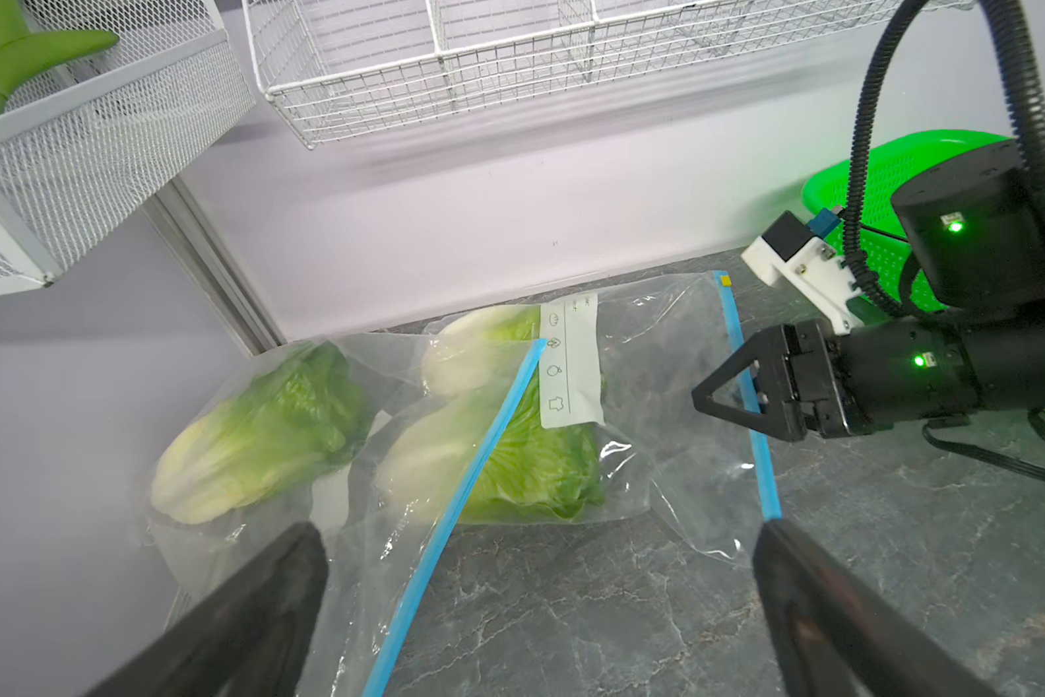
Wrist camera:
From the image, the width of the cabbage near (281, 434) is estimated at 9.1 cm.
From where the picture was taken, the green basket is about 53.3 cm away.
